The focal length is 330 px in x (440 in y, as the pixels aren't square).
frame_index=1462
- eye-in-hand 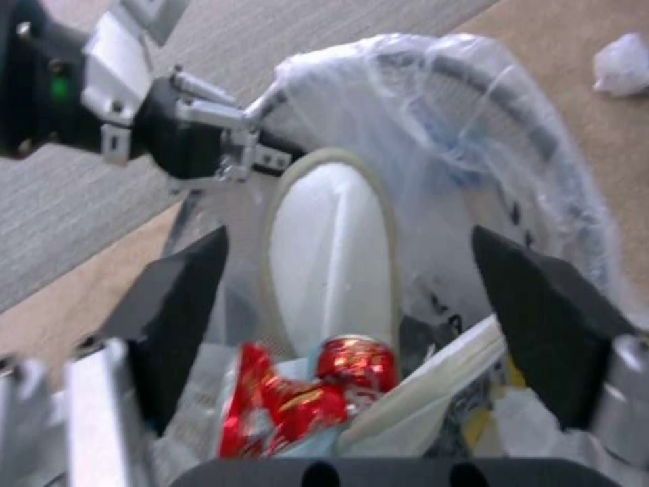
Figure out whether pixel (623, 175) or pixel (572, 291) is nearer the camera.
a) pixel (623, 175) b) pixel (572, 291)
b)

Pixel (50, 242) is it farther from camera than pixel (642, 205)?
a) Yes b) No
a)

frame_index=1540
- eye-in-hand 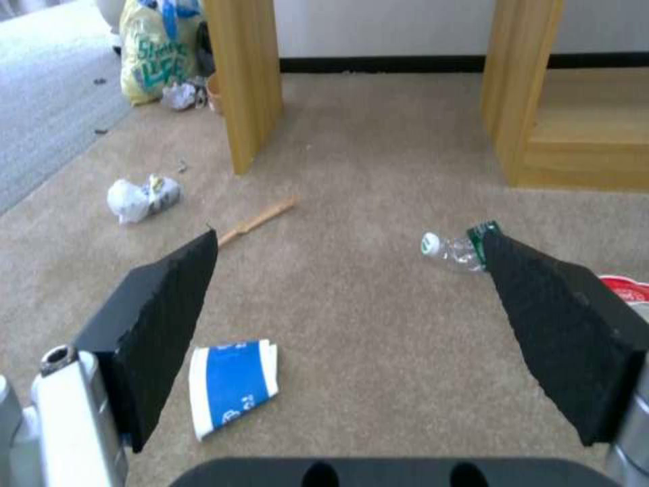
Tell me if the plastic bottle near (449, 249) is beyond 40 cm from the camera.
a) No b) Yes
b)

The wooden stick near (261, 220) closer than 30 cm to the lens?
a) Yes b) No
b)

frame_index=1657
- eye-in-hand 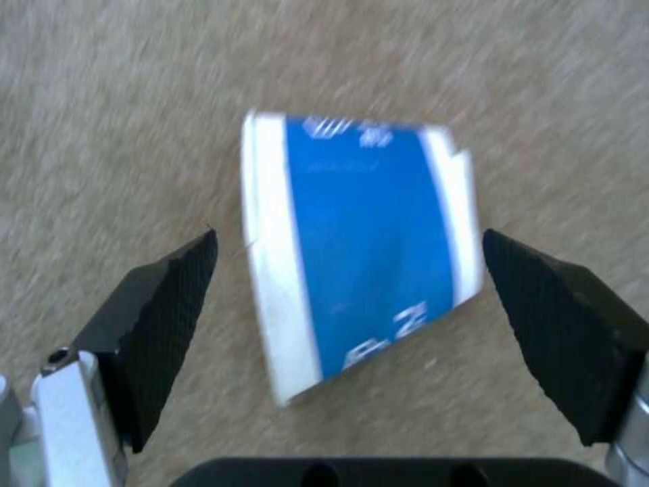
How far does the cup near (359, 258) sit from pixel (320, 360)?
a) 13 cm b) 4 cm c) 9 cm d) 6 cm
b)

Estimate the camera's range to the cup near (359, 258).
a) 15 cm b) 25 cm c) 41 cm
a)

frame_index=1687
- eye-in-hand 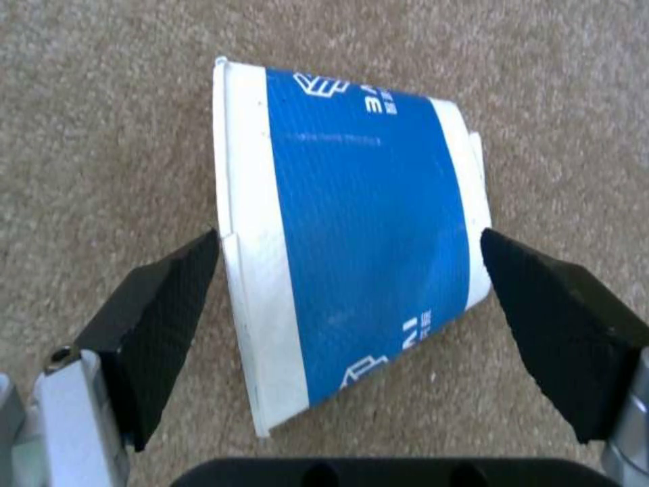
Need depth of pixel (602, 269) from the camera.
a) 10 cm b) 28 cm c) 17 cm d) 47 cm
c)

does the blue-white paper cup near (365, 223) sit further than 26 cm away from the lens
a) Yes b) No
b)

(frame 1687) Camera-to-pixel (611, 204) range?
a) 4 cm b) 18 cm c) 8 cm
b)

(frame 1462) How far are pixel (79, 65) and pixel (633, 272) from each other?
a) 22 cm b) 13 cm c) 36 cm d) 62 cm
d)

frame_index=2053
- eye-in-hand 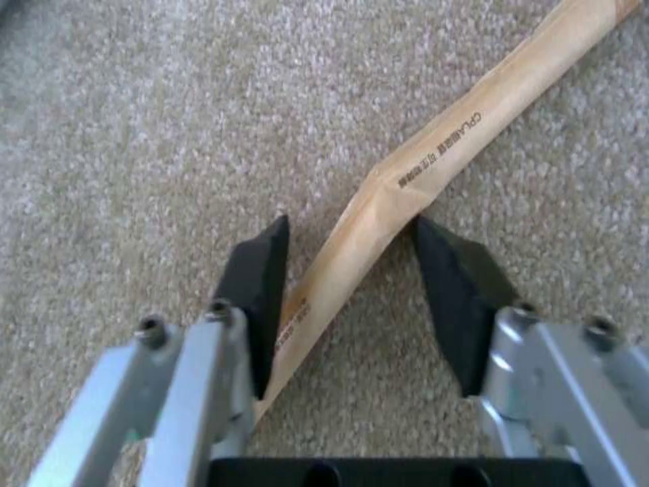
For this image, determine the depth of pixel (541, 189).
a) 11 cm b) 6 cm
a)

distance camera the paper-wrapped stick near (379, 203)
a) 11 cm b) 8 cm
a)

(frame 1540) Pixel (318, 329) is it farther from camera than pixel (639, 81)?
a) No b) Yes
a)

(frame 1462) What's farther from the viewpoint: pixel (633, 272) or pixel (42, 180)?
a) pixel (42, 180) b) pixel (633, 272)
a)

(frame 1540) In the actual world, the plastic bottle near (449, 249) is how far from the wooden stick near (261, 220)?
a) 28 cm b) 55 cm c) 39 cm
c)

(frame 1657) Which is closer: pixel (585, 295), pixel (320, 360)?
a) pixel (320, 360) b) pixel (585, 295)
b)

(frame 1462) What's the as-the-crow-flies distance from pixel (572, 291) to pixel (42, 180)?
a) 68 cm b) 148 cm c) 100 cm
c)

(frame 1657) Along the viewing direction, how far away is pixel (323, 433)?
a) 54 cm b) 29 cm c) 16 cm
c)

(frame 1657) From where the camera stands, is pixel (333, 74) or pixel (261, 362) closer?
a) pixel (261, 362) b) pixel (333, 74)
a)

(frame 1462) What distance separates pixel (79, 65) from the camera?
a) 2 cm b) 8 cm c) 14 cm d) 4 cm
c)

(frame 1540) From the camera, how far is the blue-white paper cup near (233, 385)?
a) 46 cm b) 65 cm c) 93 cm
a)

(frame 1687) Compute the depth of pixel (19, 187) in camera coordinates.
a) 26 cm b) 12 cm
b)

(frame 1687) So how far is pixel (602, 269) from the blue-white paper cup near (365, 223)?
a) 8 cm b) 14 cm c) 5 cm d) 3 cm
b)

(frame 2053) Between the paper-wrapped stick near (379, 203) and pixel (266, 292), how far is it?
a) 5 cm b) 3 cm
a)

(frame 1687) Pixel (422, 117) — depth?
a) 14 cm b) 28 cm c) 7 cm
a)

